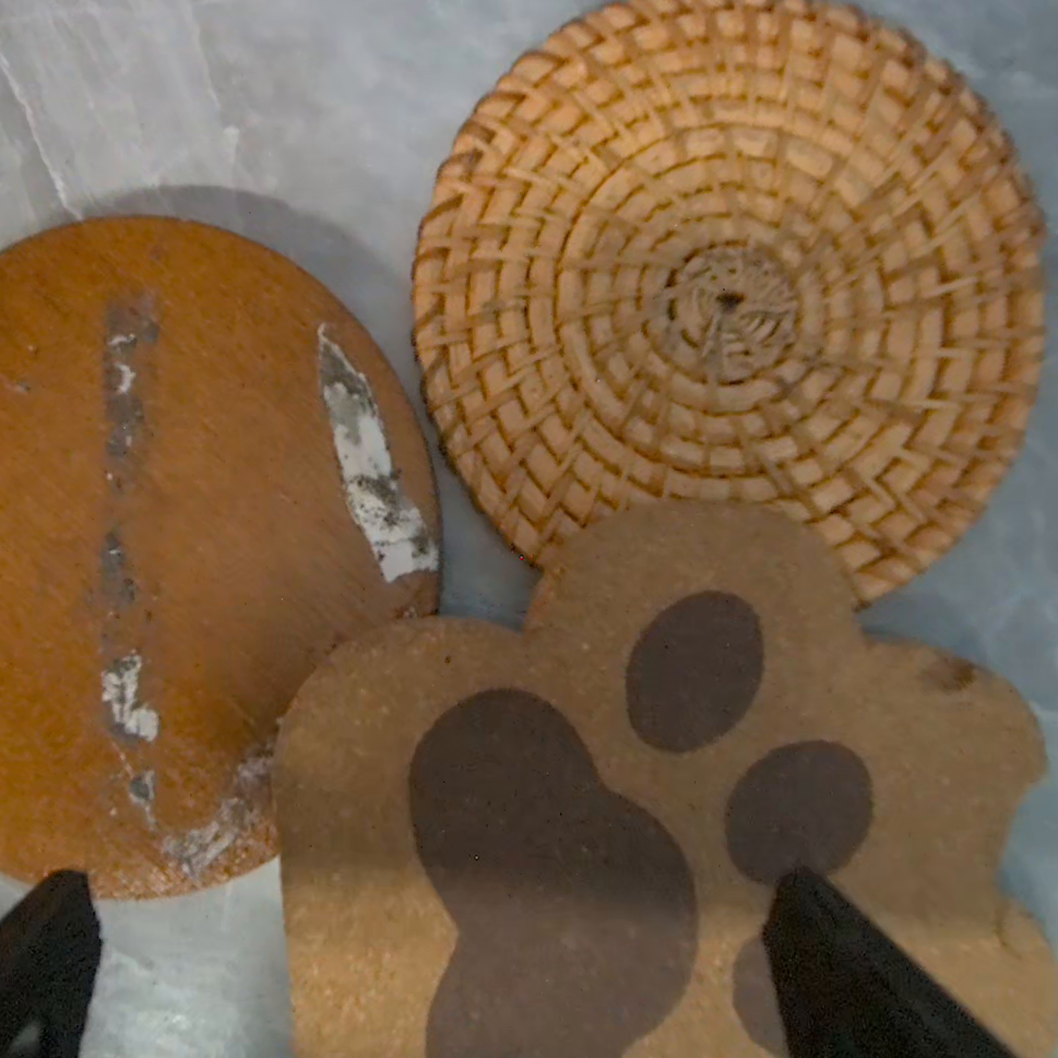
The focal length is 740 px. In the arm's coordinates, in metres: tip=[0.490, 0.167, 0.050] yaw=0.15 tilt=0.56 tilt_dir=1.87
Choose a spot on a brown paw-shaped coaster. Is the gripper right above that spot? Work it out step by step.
Brown paw-shaped coaster: at (558, 794)
Going straight down, the gripper lands at: (447, 841)
Gap right in the image: about 0.017 m
Gap up in the image: about 0.007 m
Image right, in the arm's axes = (cos(yaw), sin(yaw)) = (cos(0.15), sin(0.15)) = (0.989, 0.149)
Image up, in the arm's axes = (-sin(yaw), cos(yaw)) = (-0.149, 0.989)
Move = gap right * image right + gap up * image up = 0.017 * (0.989, 0.149) + 0.007 * (-0.149, 0.989) = (0.016, 0.009) m
Target = tip + move = (0.490, 0.167) + (0.016, 0.009) = (0.506, 0.176) m
Distance to move = sqrt(0.016^2 + 0.009^2) = 0.018 m
Lined up (within 0.02 m)? 0.018 < 0.02, so yes
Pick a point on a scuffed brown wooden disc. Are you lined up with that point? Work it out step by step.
Scuffed brown wooden disc: at (135, 502)
Going straight down, the gripper lands at: (447, 841)
Gap right in the image: about -0.054 m
Gap up in the image: about 0.052 m
Image right, in the arm's axes = (cos(yaw), sin(yaw)) = (cos(0.15), sin(0.15)) = (0.989, 0.149)
Image up, in the arm's axes = (-sin(yaw), cos(yaw)) = (-0.149, 0.989)
Move = gap right * image right + gap up * image up = -0.054 * (0.989, 0.149) + 0.052 * (-0.149, 0.989) = (-0.061, 0.043) m
Target = tip + move = (0.490, 0.167) + (-0.061, 0.043) = (0.429, 0.210) m
Distance to move = sqrt((-0.061)^2 + 0.043^2) = 0.075 m
Lined up (within 0.02 m)? 0.075 >= 0.02, so no
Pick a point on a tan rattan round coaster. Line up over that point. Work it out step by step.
Tan rattan round coaster: at (733, 234)
Going straight down, the gripper lands at: (447, 841)
Gap right in the image: about 0.050 m
Gap up in the image: about 0.096 m
Image right, in the arm's axes = (cos(yaw), sin(yaw)) = (cos(0.15), sin(0.15)) = (0.989, 0.149)
Image up, in the arm's axes = (-sin(yaw), cos(yaw)) = (-0.149, 0.989)
Move = gap right * image right + gap up * image up = 0.050 * (0.989, 0.149) + 0.096 * (-0.149, 0.989) = (0.035, 0.102) m
Target = tip + move = (0.490, 0.167) + (0.035, 0.102) = (0.525, 0.269) m
Distance to move = sqrt(0.035^2 + 0.102^2) = 0.108 m
Already lined up (within 0.02 m)? 0.108 >= 0.02, so no
